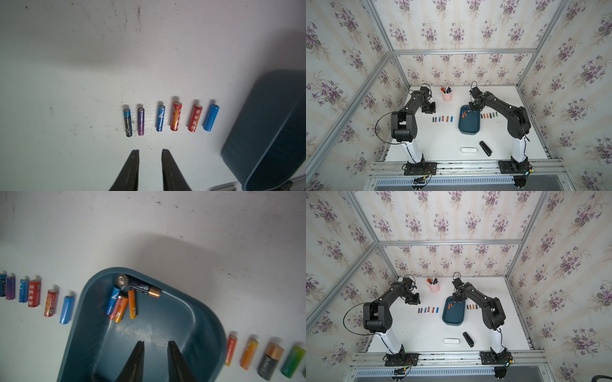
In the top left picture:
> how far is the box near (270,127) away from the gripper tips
Approximately 20.9 cm.
